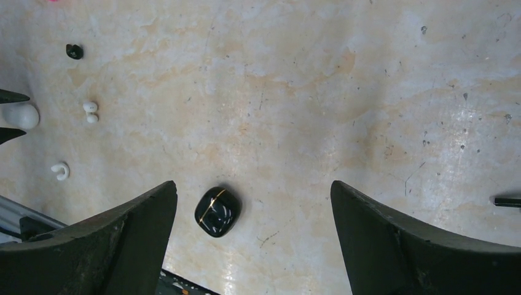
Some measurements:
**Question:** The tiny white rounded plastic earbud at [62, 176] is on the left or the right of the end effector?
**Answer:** left

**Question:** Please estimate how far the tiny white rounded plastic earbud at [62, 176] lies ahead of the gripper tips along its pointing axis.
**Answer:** 5.8 inches

